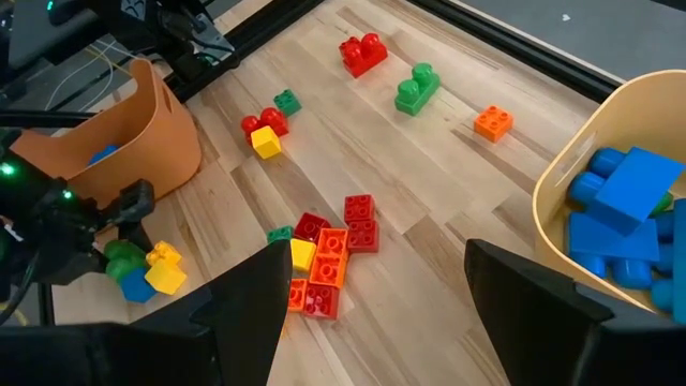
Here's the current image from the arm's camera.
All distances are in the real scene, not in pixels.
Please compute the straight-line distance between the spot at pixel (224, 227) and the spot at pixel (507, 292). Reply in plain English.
Around 44.7 centimeters.
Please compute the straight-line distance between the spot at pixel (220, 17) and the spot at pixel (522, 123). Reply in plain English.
Around 65.6 centimeters.
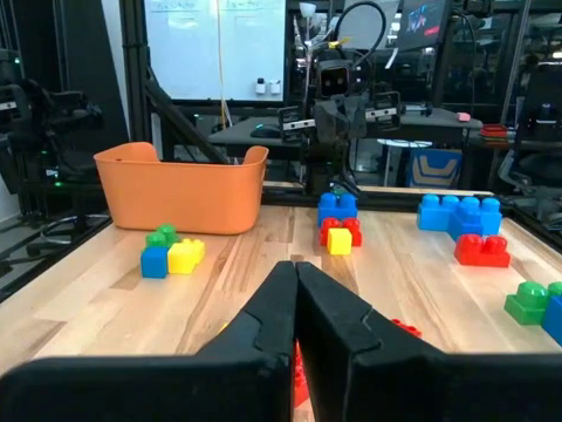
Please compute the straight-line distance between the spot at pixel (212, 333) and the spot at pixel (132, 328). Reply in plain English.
Around 8.3 centimeters.
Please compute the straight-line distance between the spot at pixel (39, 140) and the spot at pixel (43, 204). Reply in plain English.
Around 226.1 centimeters.
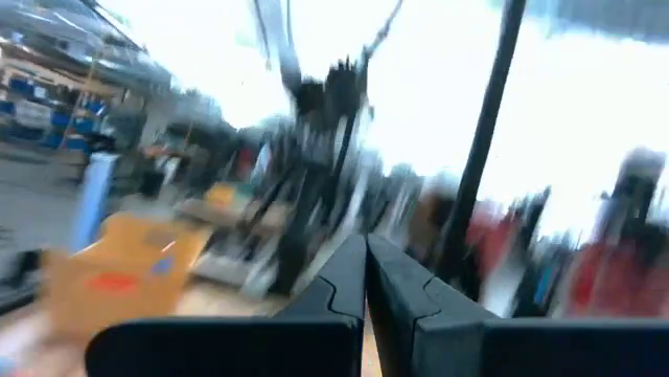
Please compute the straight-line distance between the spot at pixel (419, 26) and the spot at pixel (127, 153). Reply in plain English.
Around 353.3 centimeters.
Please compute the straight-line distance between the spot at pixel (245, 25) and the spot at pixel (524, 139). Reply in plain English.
Around 304.7 centimeters.
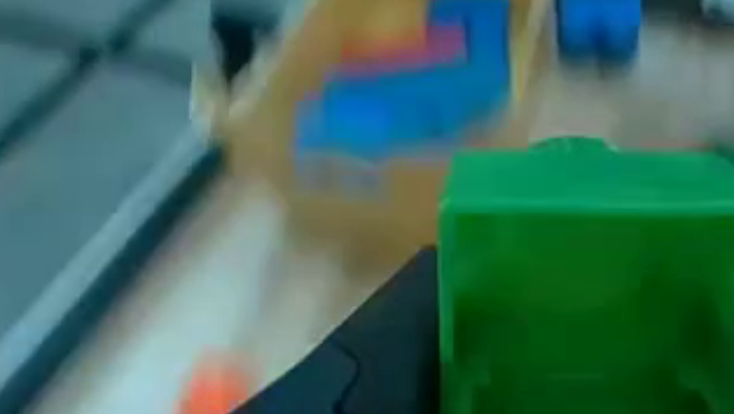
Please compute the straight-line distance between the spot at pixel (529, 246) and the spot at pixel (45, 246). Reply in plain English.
Around 182.3 centimeters.
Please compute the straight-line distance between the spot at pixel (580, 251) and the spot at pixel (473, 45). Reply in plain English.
Around 45.9 centimeters.
